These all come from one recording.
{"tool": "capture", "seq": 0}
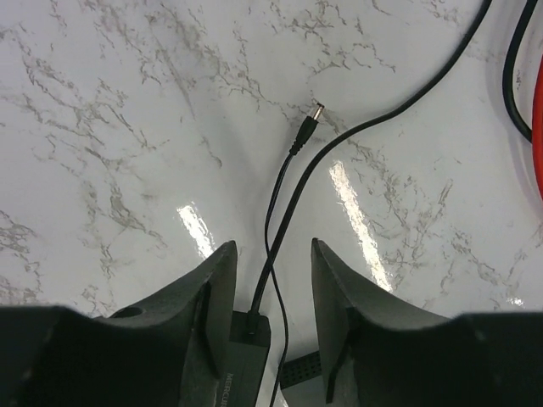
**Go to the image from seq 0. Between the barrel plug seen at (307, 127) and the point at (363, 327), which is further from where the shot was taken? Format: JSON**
{"value": "barrel plug seen at (307, 127)"}

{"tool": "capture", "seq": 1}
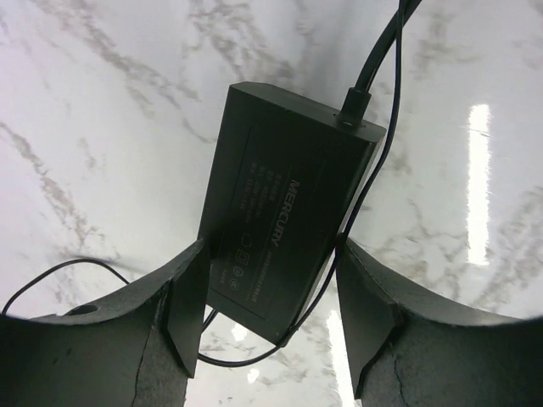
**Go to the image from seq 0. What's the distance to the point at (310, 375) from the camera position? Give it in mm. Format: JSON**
{"value_mm": 229}

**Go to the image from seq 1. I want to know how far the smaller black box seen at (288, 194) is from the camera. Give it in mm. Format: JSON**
{"value_mm": 123}

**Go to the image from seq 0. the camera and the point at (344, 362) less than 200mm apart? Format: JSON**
{"value": true}

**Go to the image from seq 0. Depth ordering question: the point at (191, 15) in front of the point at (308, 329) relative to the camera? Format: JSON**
{"value": true}

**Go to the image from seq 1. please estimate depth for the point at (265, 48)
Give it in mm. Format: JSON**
{"value_mm": 146}

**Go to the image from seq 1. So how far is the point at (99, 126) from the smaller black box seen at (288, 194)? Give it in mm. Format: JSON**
{"value_mm": 128}

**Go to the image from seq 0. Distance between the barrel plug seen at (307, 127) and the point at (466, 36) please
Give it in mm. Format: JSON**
{"value_mm": 117}

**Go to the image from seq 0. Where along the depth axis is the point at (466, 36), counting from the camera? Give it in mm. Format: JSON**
{"value_mm": 208}

